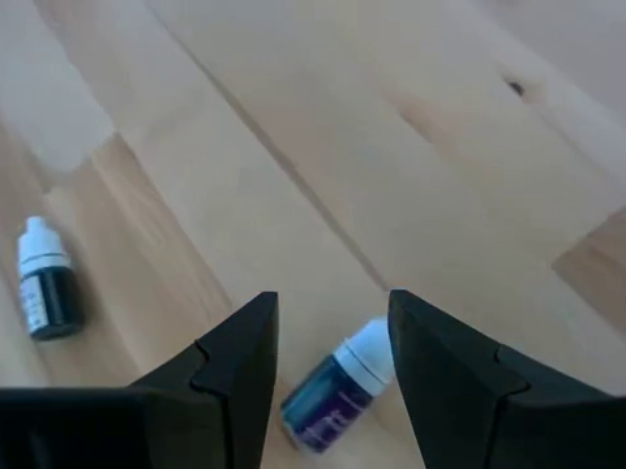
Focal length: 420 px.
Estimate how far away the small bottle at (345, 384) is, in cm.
11.8
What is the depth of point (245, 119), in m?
0.164
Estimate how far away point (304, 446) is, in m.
0.135
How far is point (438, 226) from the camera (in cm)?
13.8
